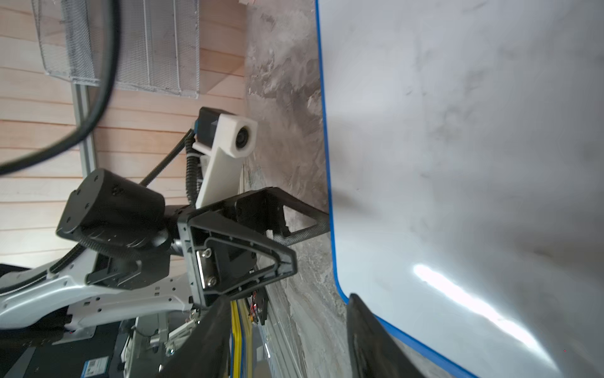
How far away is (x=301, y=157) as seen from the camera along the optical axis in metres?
0.285

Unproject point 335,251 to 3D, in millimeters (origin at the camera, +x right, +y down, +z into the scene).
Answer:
(46, 60, 211)

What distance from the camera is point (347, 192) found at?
192 millimetres

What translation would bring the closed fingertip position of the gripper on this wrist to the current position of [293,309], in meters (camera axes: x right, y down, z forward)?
(0.004, 0.124, 0.226)

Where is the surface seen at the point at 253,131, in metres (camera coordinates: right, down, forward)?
(-0.032, -0.044, 0.183)

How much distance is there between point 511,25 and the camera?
86 millimetres

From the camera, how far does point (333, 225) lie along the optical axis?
0.699 ft

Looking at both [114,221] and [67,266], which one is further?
[67,266]

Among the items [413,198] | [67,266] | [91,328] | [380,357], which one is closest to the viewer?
[380,357]

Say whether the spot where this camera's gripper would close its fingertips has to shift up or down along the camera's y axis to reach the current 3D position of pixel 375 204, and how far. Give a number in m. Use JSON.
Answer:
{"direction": "up", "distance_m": 0.038}

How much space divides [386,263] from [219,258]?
0.120 m

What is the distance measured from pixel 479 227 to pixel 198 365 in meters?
0.125

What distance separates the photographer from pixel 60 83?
1.761ft

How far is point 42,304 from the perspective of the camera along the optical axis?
270 mm

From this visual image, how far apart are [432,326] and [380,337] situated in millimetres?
79

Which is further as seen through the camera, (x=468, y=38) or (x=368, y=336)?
(x=468, y=38)

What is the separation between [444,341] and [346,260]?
8.8 cm

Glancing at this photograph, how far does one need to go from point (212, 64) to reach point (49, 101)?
0.420 metres

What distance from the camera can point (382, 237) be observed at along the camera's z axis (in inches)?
6.02

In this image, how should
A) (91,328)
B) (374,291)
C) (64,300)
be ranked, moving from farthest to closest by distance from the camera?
(91,328) > (64,300) > (374,291)

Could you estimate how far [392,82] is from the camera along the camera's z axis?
14.2cm

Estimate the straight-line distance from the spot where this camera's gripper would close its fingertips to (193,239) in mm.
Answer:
89

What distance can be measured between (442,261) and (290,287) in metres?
0.256

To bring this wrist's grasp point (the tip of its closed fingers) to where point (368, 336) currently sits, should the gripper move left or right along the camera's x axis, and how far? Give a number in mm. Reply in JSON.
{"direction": "right", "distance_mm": 26}

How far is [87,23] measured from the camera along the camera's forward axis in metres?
0.469

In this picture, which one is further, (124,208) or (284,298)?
(284,298)

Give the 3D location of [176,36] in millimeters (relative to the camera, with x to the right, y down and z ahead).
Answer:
(-287, -352, 533)
